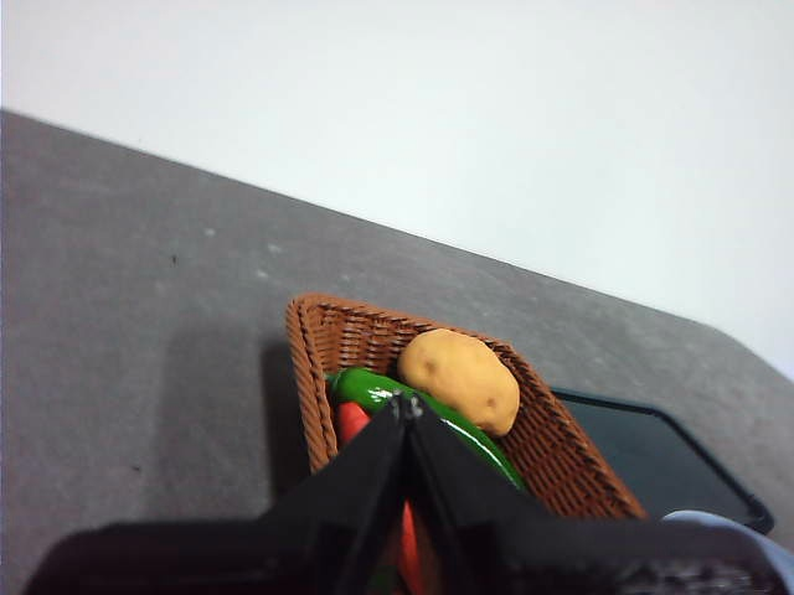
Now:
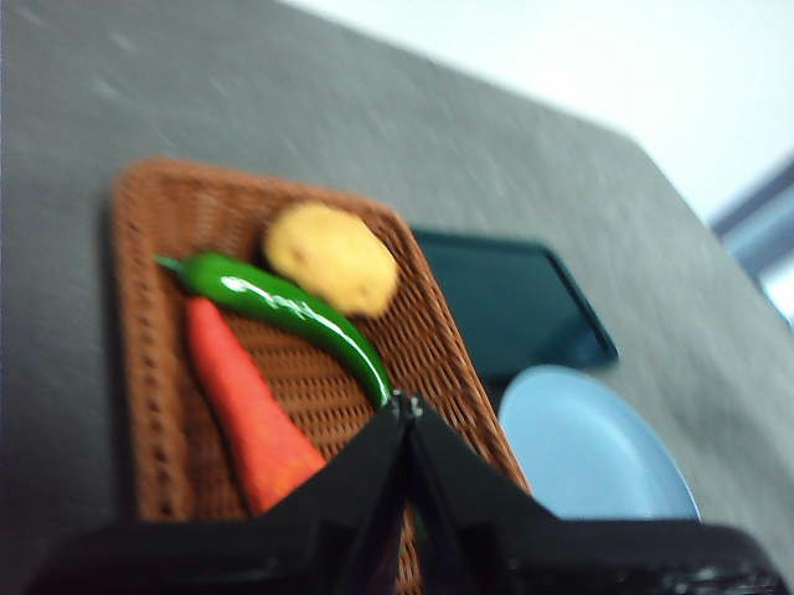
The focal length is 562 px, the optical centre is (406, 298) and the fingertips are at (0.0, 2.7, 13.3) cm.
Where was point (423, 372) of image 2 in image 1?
[562, 484]
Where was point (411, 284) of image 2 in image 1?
[535, 405]
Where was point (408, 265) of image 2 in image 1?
[530, 389]
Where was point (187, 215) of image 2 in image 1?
[338, 341]
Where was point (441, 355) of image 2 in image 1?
[577, 464]
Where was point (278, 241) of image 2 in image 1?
[412, 356]
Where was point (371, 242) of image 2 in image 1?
[494, 357]
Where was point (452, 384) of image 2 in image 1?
[595, 491]
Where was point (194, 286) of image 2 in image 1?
[344, 394]
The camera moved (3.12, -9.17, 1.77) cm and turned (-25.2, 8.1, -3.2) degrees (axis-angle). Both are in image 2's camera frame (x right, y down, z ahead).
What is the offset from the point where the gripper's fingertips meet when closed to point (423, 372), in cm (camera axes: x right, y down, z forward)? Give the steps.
In image 1: (562, 484)
Lens distortion: small
Corrected for the turn = (562, 484) rotated by (25.2, -8.1, 3.2) degrees = (470, 234)
Shift in y = 234 - 372 = -138 px
Pixels from centre = 234 - 298 = -64 px
Depth = (focal length * move down - pixels from centre * move ahead) / shift = (562 * (-9.17) - (-64) * 1.77) / (-138) = (-5153.54 - (-113.28)) / (-138) = -5040.26 / (-138) = 36.5 cm
Right of the camera = (x - centre x) * depth / focal length = (423 - 406) * 36.5 / 562 = 1.1 cm
Down from the camera = (y - centre y) * depth / focal length = (372 - 298) * 36.5 / 562 = 4.8 cm
Offset = (right, down, depth) - fingertips = (1.1, 4.8, 36.5) - (0.0, 2.7, 13.3) = (1.1, 2.1, 23.2) cm
Between the fingers? no
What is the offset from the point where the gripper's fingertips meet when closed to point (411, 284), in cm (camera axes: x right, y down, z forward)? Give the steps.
In image 1: (535, 405)
Lens distortion: small
Corrected for the turn = (535, 405) rotated by (25.2, -8.1, 3.2) degrees = (454, 158)
Shift in y = 158 - 284 = -126 px
Pixels from centre = 158 - 298 = -140 px
Depth = (focal length * move down - pixels from centre * move ahead) / shift = (562 * (-9.17) - (-140) * 1.77) / (-126) = (-5153.54 - (-247.8)) / (-126) = -4905.74 / (-126) = 38.9 cm
Right of the camera = (x - centre x) * depth / focal length = (411 - 406) * 38.9 / 562 = 0.3 cm
Down from the camera = (y - centre y) * depth / focal length = (284 - 298) * 38.9 / 562 = -1.0 cm
Offset = (right, down, depth) - fingertips = (0.3, -1.0, 38.9) - (0.0, 2.7, 13.3) = (0.3, -3.7, 25.6) cm
Between the fingers? no
